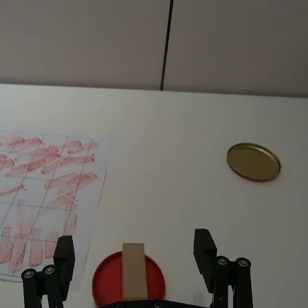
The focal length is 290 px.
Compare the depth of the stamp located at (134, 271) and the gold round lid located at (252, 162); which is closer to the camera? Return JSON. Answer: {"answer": "stamp"}
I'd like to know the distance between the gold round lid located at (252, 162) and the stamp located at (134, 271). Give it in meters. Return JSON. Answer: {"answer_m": 0.224}
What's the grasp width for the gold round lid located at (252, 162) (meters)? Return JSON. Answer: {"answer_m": 0.066}
